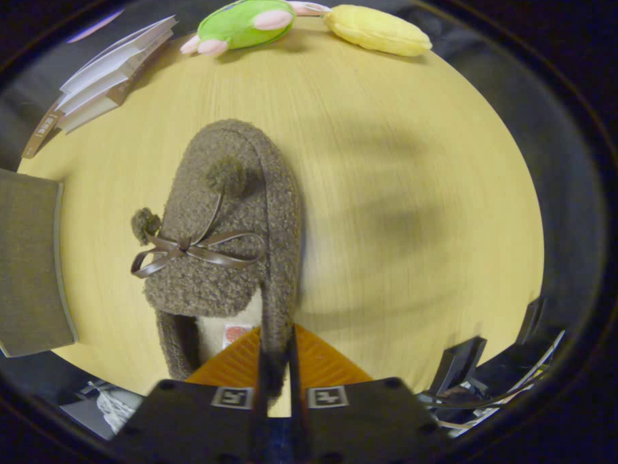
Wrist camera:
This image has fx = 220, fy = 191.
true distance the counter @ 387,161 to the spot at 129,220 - 25.6 cm
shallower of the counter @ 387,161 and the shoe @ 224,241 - The shoe
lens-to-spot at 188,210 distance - 10.5 cm
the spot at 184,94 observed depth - 19.3 cm
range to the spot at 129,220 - 16.8 cm
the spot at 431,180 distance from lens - 18.4 cm
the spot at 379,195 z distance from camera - 17.9 cm
